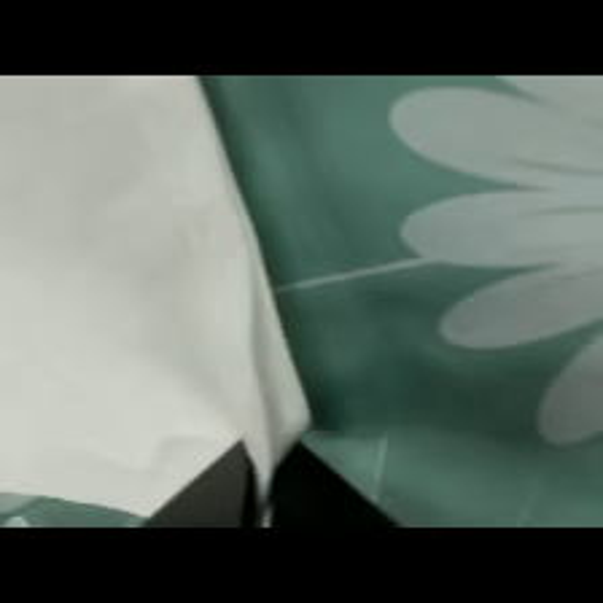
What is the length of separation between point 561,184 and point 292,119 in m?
0.051

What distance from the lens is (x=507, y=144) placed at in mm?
107

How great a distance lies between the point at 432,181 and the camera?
4.61 inches

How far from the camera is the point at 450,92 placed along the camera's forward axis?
106 millimetres

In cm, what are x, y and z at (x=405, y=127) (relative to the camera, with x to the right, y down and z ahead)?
(2.6, -3.8, 11.3)

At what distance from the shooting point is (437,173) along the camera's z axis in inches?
4.55

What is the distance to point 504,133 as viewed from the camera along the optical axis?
10.6cm

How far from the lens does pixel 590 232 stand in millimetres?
110

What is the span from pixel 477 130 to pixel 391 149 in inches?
0.62

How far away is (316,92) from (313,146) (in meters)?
0.011

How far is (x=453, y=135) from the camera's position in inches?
4.34

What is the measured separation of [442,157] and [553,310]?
0.038 meters

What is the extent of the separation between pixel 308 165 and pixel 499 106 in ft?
0.126

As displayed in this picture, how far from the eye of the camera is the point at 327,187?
12.8cm

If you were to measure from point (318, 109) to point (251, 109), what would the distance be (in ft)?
0.049

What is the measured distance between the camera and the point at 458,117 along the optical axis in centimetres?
10.8

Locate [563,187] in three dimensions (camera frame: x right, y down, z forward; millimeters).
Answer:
(52, -26, 107)

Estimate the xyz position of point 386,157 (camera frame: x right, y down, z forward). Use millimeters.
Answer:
(24, -34, 118)
